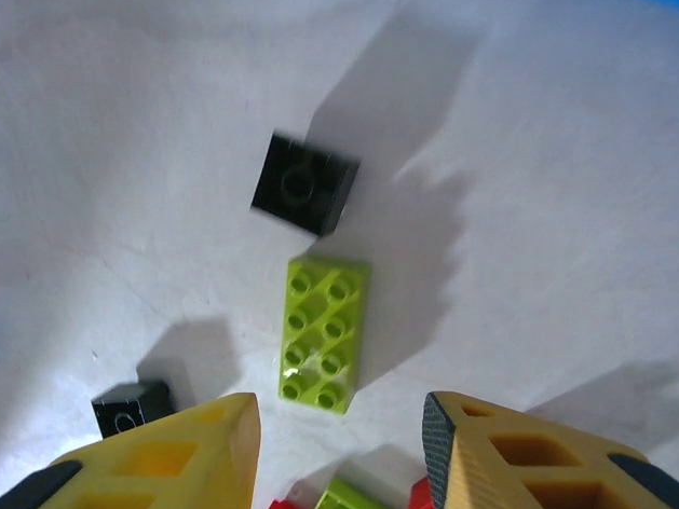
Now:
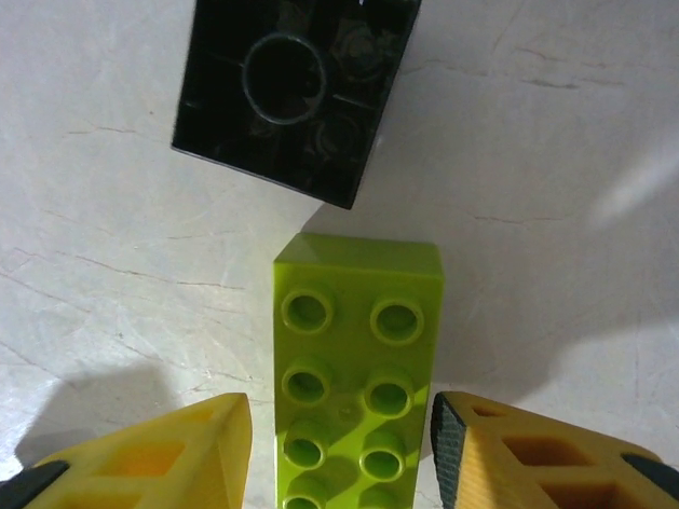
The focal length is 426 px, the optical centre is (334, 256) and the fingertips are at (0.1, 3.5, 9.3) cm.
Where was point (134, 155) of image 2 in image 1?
[230, 209]
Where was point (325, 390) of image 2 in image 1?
[303, 325]
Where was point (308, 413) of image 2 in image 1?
[295, 338]
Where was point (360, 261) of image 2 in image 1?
[326, 264]
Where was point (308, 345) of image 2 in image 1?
[297, 302]
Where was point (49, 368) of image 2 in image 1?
[166, 317]
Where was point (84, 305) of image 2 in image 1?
[192, 283]
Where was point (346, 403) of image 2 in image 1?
[314, 335]
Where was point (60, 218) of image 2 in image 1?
[188, 236]
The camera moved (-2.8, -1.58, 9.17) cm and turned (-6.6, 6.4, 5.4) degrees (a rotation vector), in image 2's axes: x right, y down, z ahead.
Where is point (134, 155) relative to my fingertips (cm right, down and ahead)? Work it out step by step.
In image 1: (230, 209)
Lens distortion: small
Corrected for the turn = (230, 209) rotated by (6.6, -6.4, -5.4) degrees = (169, 169)
Parallax in x = 169 − 134 = 35 px
Pixels from centre = 169 − 334 = -165 px
Depth = (focal length × move right − pixels from centre × move ahead) ÷ parallax = (426 × (-2.8) − (-165) × 9.17) ÷ 35 = (-1192.8 − (-1513.05)) ÷ 35 = 320.25 ÷ 35 = 9.2 cm
Right of the camera = (x − centre x) × depth ÷ focal length = (134 − 334) × 9.2 ÷ 426 = -4.3 cm
Down from the camera = (y − centre y) × depth ÷ focal length = (155 − 256) × 9.2 ÷ 426 = -2.2 cm
From the fingertips = (right, down, depth) − fingertips = (-4.3, -2.2, 9.2) − (0.1, 3.5, 9.3) = (-4.4, -5.7, -0.1) cm
Between the fingers? no
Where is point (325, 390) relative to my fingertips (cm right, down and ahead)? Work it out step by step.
In image 1: (303, 325)
Lens distortion: small
Corrected for the turn = (303, 325) rotated by (6.6, -6.4, -5.4) degrees = (260, 281)
Parallax in y = 281 − 390 = -109 px
Pixels from centre = 281 − 256 = 25 px
Depth = (focal length × move down − pixels from centre × move ahead) ÷ parallax = (426 × (-1.58) − 25 × 9.17) ÷ (-109) = (-673.08 − 229.25) ÷ (-109) = -902.33 ÷ (-109) = 8.3 cm
Right of the camera = (x − centre x) × depth ÷ focal length = (325 − 334) × 8.3 ÷ 426 = -0.2 cm
Down from the camera = (y − centre y) × depth ÷ focal length = (390 − 256) × 8.3 ÷ 426 = 2.6 cm
From the fingertips = (right, down, depth) − fingertips = (-0.2, 2.6, 8.3) − (0.1, 3.5, 9.3) = (-0.3, -0.9, -1.0) cm
Between the fingers? maybe
